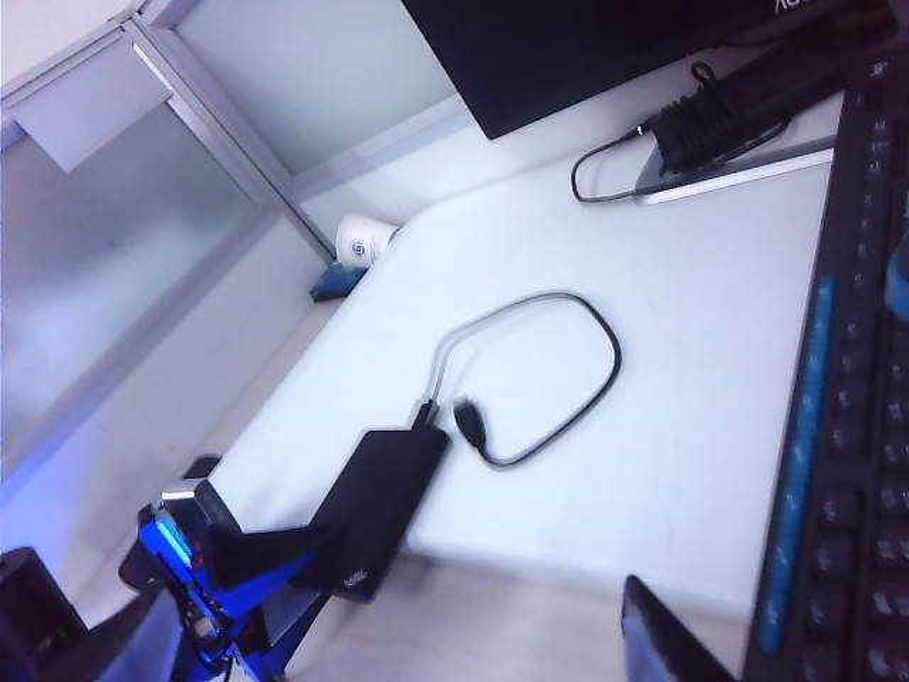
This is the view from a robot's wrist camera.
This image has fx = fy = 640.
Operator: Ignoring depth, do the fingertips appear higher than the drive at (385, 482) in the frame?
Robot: no
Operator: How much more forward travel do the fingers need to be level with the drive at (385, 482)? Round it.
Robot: about 0.25 meters
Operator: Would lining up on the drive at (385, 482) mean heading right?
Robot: no
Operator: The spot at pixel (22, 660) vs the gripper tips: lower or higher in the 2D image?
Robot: lower
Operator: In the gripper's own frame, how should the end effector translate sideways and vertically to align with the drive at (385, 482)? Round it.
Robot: 0.05 meters to the left and 0.22 meters down
